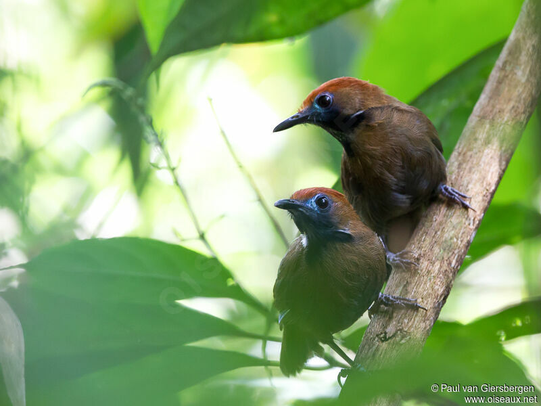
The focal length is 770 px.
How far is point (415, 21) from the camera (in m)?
0.559
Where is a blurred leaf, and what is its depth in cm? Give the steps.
Pixel: (130, 271)
Opposite edges: (25, 265), (258, 304)
Apparent span = √((258 − 25)² + (304 − 265)²) = 236 px
Physical span ≈ 12.1 cm
Depth = focal length × physical span ÷ apparent span = 770 × 12.1 ÷ 236 = 39.5 cm
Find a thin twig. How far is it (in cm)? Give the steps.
Pixel: (166, 158)
Opposite edges: (113, 78), (266, 316)
Apparent span = √((266 − 113)² + (316 − 78)²) = 283 px
Physical span ≈ 18.1 cm
Depth = focal length × physical span ÷ apparent span = 770 × 18.1 ÷ 283 = 49.2 cm
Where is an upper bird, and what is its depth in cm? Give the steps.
Pixel: (381, 154)
Opposite edges: (328, 81), (420, 212)
Apparent span = √((420 − 328)² + (212 − 81)²) = 160 px
Physical span ≈ 11.1 cm
Depth = focal length × physical span ÷ apparent span = 770 × 11.1 ÷ 160 = 53.4 cm
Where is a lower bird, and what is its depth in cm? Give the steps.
Pixel: (326, 275)
Opposite edges: (297, 373), (340, 193)
Apparent span = √((340 − 297)² + (373 − 193)²) = 185 px
Physical span ≈ 11.1 cm
Depth = focal length × physical span ÷ apparent span = 770 × 11.1 ÷ 185 = 46.2 cm
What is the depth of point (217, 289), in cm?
41.3
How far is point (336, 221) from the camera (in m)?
0.487
